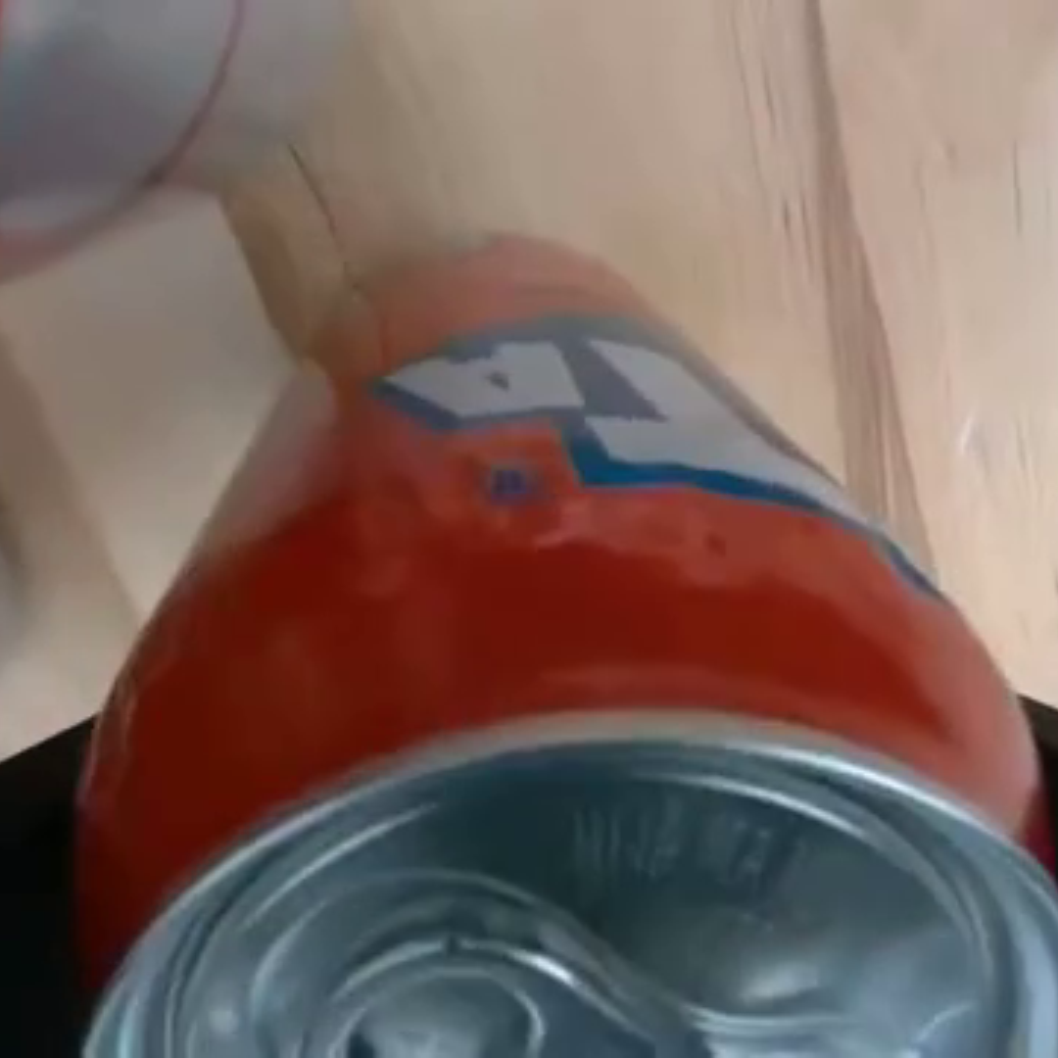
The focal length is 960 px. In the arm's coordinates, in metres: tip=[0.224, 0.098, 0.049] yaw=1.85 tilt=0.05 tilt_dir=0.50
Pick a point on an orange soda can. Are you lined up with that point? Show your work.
Orange soda can: at (577, 677)
Where the gripper would land: (574, 698)
Offset right in the image ≈ -0.006 m
Offset up in the image ≈ 0.030 m
Image right, in the arm's axes = (cos(yaw), sin(yaw)) = (cos(1.85), sin(1.85)) = (-0.276, 0.961)
Image up, in the arm's axes = (-sin(yaw), cos(yaw)) = (-0.961, -0.276)
Move = offset right * image right + offset up * image up = -0.006 * (-0.276, 0.961) + 0.030 * (-0.961, -0.276) = (-0.027, -0.014) m
Goal = tip + move = (0.224, 0.098) + (-0.027, -0.014) = (0.197, 0.084) m
Length of the move = sqrt((-0.027)^2 + (-0.014)^2) = 0.030 m
Lined up (within 0.02 m)? 0.030 >= 0.02, so no
